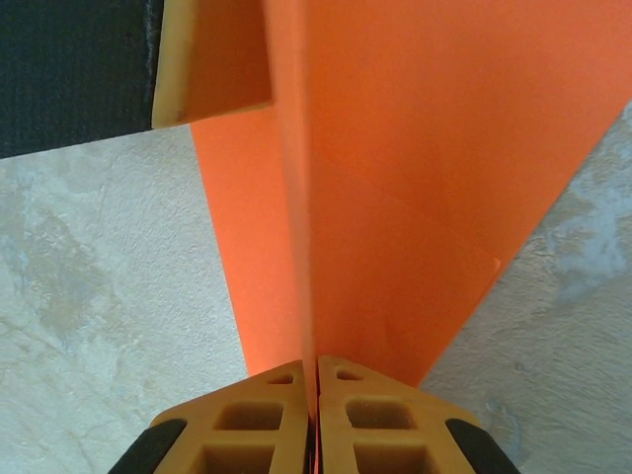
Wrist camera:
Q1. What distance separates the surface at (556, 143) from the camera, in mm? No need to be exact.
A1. 71 millimeters

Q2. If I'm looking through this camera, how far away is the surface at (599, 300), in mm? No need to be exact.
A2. 72 millimeters

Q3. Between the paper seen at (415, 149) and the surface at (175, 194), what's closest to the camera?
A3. the paper seen at (415, 149)

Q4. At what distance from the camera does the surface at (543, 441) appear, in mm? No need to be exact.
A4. 79 millimeters

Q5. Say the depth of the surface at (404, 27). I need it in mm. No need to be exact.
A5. 78 millimeters

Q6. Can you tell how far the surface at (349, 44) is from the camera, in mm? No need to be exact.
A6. 84 millimeters

